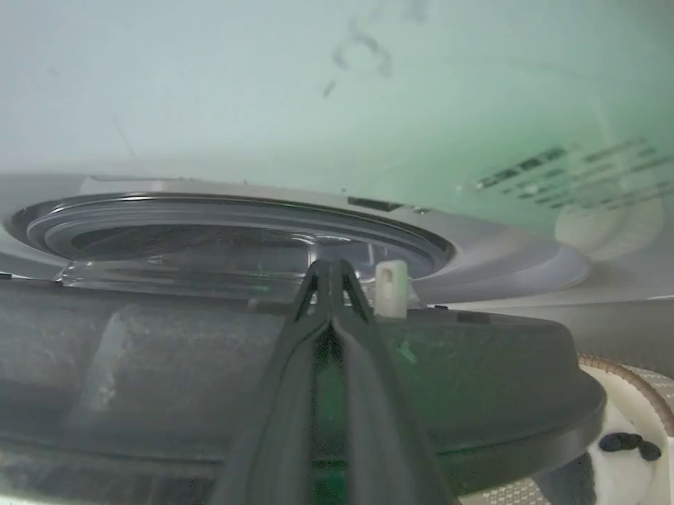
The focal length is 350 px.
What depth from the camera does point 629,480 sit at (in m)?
0.346

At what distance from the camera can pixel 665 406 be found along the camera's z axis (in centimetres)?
29.3

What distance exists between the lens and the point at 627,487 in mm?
346

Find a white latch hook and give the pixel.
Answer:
(392,287)

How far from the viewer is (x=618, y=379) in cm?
33.1

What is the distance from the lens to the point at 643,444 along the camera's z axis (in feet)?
1.151

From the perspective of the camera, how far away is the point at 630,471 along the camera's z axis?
347mm

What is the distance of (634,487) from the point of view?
1.131 ft

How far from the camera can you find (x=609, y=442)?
357 mm
